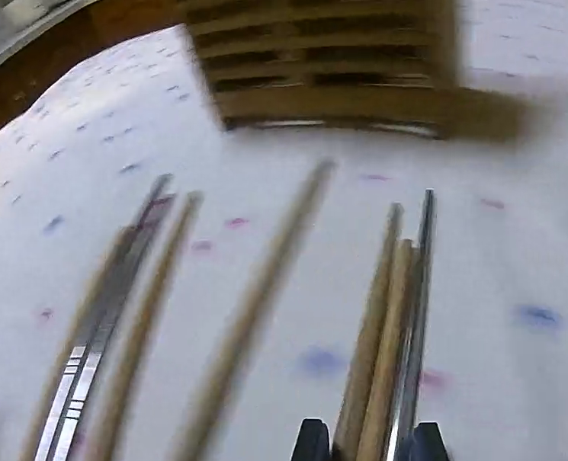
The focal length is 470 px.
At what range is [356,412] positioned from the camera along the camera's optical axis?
0.127 meters

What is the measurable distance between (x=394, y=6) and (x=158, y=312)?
163mm

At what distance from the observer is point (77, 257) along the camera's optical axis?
0.761ft

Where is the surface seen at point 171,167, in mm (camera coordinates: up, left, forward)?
(38, 66, 268)

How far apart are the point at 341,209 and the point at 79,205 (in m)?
0.170

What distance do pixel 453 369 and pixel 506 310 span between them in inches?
1.12

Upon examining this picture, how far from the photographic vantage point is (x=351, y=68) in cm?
22.0

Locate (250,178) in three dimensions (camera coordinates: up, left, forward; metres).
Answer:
(0.026, 0.017, 0.234)

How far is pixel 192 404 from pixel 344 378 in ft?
0.169

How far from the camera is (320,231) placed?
0.190 meters

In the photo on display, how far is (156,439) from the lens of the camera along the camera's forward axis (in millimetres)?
140

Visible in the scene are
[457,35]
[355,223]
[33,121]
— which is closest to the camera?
[355,223]

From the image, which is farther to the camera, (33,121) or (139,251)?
(33,121)

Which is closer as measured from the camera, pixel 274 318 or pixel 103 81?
pixel 274 318

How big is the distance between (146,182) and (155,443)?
0.536 ft

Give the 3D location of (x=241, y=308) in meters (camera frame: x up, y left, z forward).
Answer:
(-0.028, 0.016, 0.171)

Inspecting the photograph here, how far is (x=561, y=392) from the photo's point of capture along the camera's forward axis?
110mm

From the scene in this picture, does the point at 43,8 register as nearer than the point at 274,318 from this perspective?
No

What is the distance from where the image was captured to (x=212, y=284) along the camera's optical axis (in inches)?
7.28

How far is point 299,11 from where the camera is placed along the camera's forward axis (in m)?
0.210

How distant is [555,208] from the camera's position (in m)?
0.164

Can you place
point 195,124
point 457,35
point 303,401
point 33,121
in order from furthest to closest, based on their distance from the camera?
point 33,121 > point 195,124 > point 457,35 > point 303,401

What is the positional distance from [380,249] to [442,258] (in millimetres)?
24
